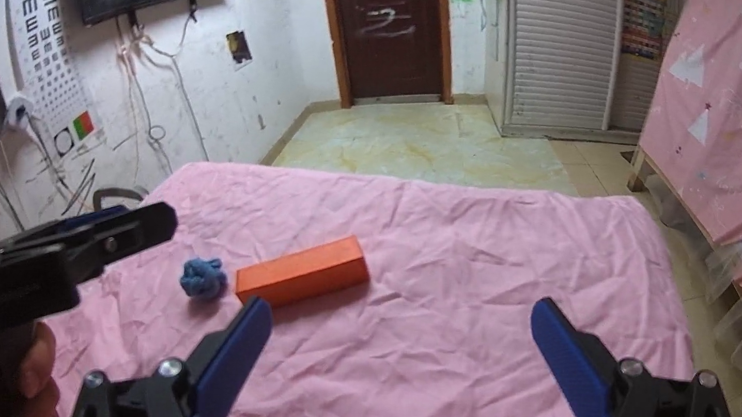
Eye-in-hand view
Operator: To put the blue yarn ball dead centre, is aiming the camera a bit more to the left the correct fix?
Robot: Yes.
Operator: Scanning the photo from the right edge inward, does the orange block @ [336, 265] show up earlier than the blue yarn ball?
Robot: Yes.
